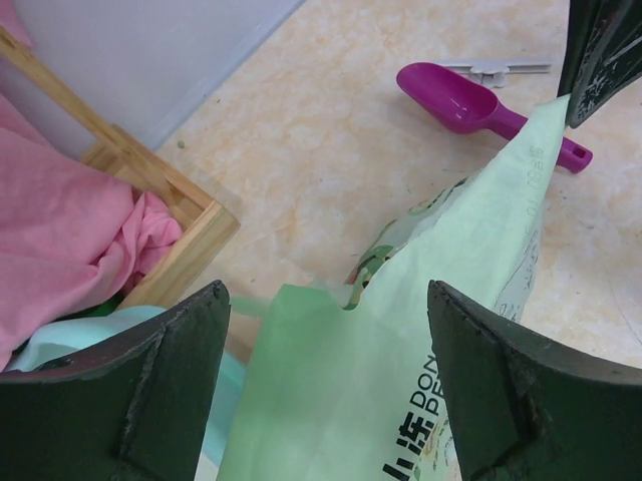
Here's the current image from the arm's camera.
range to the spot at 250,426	6 inches
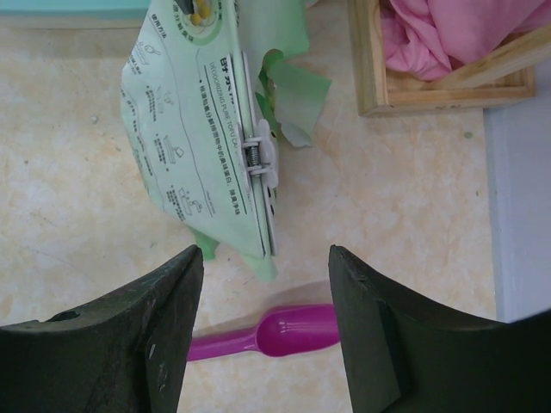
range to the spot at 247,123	9 inches
